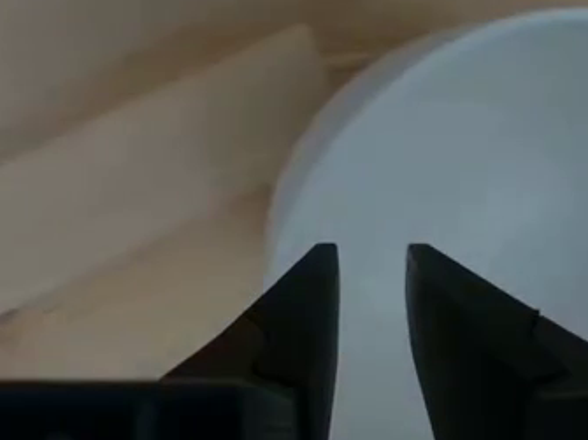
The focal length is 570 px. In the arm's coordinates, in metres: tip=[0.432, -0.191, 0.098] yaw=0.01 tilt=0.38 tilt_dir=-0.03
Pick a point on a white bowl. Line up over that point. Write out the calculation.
White bowl: at (527, 146)
Going straight down, the gripper lands at: (311, 204)
Error right in the image ~ 0.098 m
Error up in the image ~ -0.007 m (measured parallel to the ground, though from here the point appears above the landing spot)
Image right, in the arm's axes = (cos(yaw), sin(yaw)) = (cos(0.01), sin(0.01)) = (1.000, 0.010)
Image up, in the arm's axes = (-sin(yaw), cos(yaw)) = (-0.010, 1.000)
Move = error right * image right + error up * image up = 0.098 * (1.000, 0.010) + (-0.007) * (-0.010, 1.000) = (0.098, -0.006) m
New position = tip + move = (0.432, -0.191) + (0.098, -0.006) = (0.530, -0.197) m
Length of the move = sqrt(0.098**2 + (-0.006)**2) = 0.098 m
Lined up to begin with (within 0.02 m)? 0.098 >= 0.02, so no
